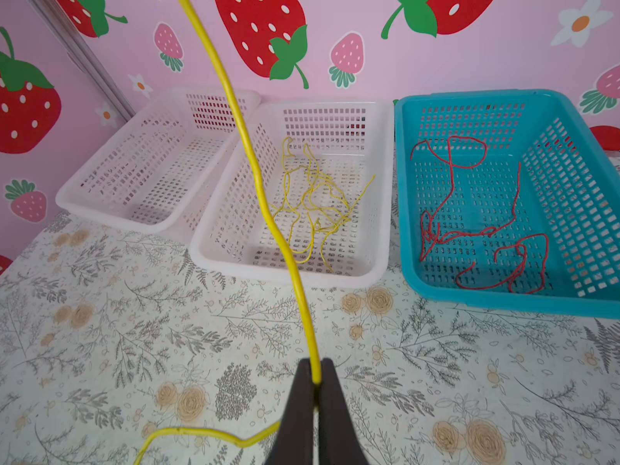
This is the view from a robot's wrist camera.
[request] pixel (134, 70) or pixel (131, 415) nearer to camera
Answer in a sentence.
[reply] That would be pixel (131, 415).
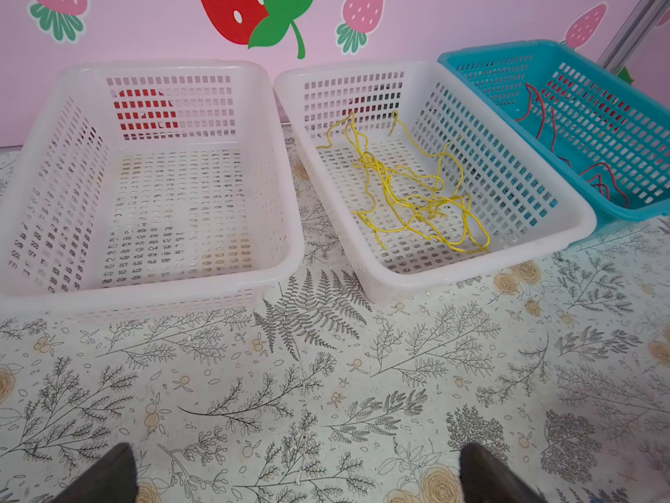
[request] pixel (15, 358) or pixel (87, 254) nearer to camera
Answer in a sentence.
[reply] That would be pixel (15, 358).
